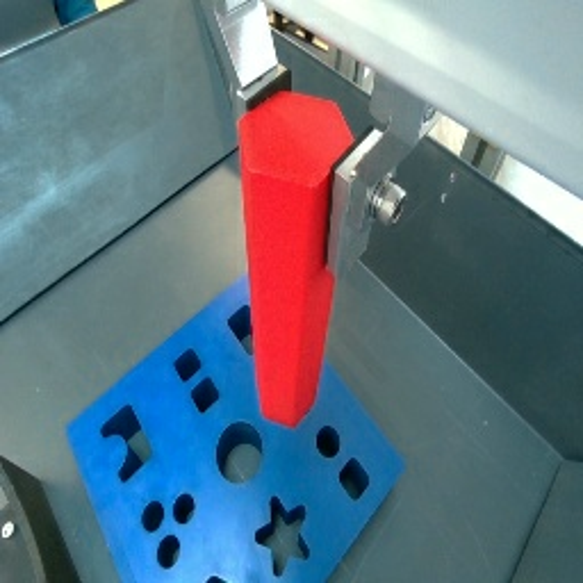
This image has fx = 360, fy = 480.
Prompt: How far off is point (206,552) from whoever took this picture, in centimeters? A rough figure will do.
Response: 29 centimeters

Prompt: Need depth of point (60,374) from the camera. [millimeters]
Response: 411 millimeters

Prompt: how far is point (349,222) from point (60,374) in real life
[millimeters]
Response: 416 millimeters

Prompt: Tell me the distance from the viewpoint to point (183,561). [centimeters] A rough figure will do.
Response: 29 centimeters

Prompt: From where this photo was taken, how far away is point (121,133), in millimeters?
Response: 498 millimeters

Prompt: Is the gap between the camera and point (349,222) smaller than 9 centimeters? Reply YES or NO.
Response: NO

